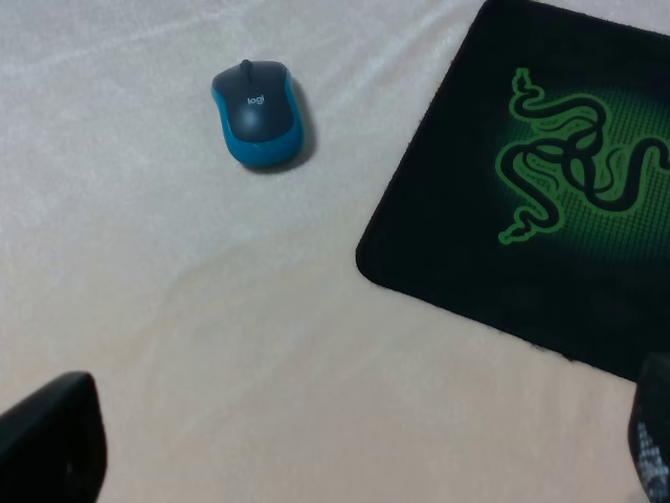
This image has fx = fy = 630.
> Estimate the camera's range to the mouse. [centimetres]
41.3 cm.
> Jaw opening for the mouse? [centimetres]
Looks like 5.1 cm.
